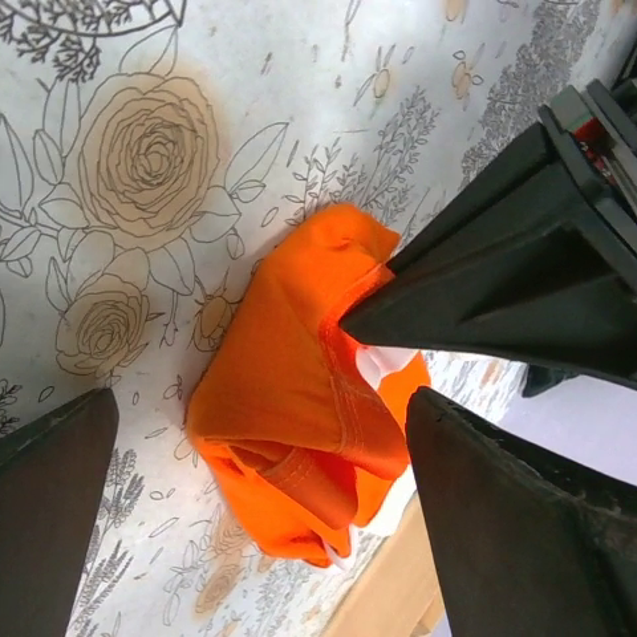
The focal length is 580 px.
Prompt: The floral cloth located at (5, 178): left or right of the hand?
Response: Left

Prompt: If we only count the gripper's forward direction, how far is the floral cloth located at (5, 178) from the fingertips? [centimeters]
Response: 0.6 centimeters

